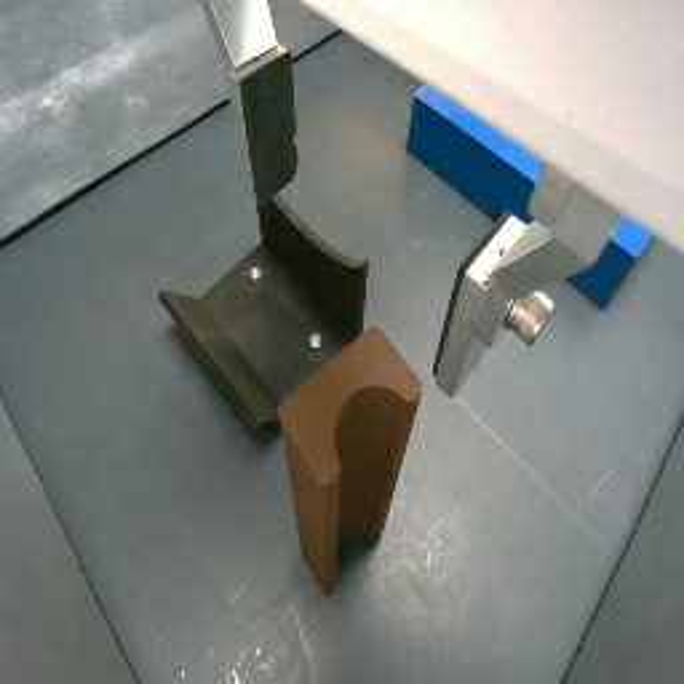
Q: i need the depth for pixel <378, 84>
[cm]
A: 50.7
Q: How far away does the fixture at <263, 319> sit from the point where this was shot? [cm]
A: 34.5
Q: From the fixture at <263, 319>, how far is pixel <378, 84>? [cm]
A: 29.7
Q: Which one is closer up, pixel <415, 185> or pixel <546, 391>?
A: pixel <546, 391>
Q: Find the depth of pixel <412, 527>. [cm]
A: 28.1
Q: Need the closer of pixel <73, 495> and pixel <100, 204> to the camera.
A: pixel <73, 495>
